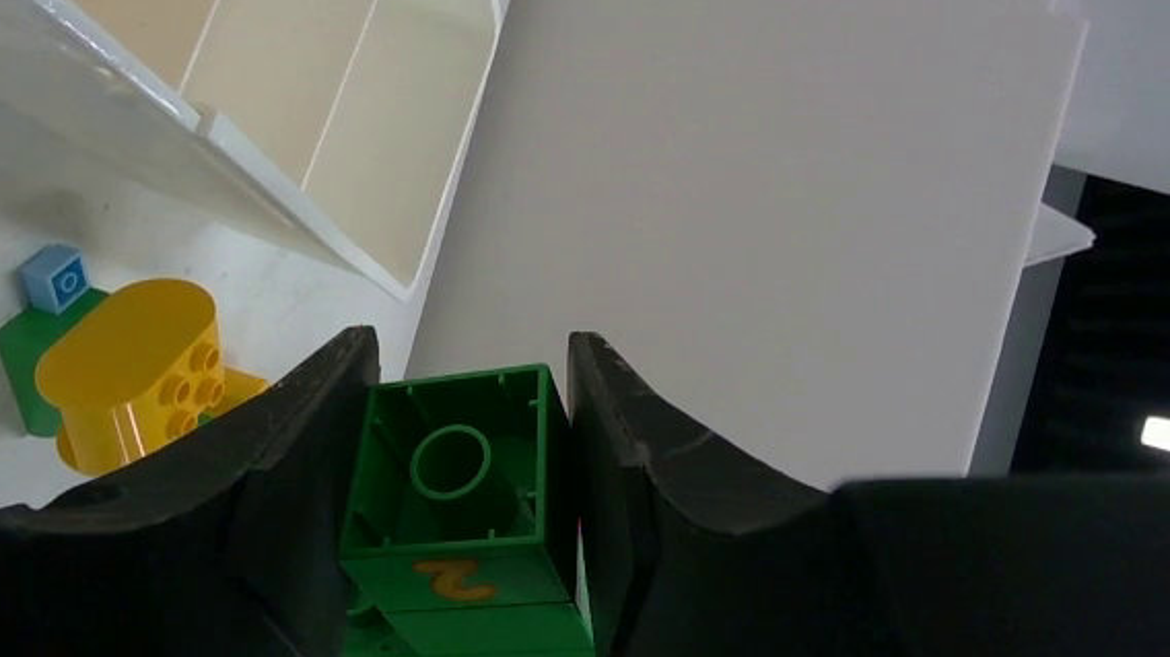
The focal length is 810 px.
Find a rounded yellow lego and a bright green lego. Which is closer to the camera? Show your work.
Rounded yellow lego: at (132, 375), depth ≈ 24.1 cm
Bright green lego: at (462, 520), depth ≈ 12.4 cm
Depths: 12.4 < 24.1
Closer to the camera: bright green lego
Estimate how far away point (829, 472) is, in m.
0.764
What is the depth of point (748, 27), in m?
0.794
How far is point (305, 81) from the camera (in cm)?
28.7
